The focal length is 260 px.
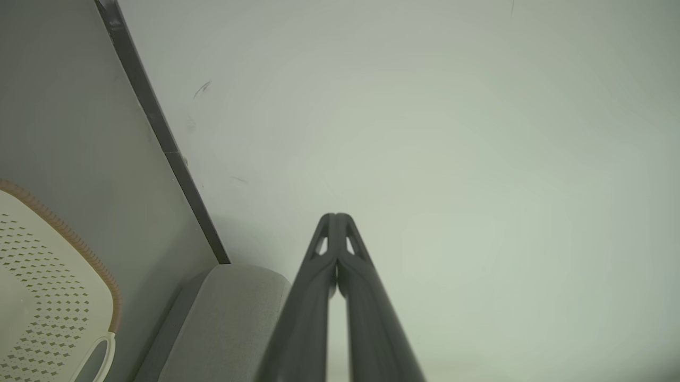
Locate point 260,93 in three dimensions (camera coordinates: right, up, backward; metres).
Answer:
(-0.126, 0.173, -0.398)

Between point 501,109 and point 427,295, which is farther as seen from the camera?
point 427,295

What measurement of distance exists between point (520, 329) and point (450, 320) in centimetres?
17.8

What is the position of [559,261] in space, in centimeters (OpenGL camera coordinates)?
(42.7, -11.4, -48.6)

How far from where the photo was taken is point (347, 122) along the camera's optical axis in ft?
1.325

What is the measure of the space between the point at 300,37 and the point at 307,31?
1.3 centimetres

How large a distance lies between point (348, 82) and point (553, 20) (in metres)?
0.274

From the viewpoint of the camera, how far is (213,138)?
453 mm

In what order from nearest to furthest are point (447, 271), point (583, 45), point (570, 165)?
point (583, 45), point (570, 165), point (447, 271)

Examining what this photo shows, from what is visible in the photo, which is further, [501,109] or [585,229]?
[585,229]

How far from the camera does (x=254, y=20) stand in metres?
0.350

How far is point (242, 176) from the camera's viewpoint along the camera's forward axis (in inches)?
18.96

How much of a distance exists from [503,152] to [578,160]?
0.120 metres

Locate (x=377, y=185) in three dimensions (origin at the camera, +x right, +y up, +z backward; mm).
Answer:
(65, 32, -450)

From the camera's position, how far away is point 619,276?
0.529 m

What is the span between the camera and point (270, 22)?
349 mm

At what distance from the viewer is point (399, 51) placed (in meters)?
0.348

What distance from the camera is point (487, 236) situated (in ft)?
1.556

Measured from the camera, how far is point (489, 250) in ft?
1.604

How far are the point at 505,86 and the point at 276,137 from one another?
0.352m

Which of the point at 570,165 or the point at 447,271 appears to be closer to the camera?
the point at 570,165

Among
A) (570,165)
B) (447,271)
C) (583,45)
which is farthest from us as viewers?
(447,271)

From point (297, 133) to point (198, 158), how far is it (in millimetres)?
212
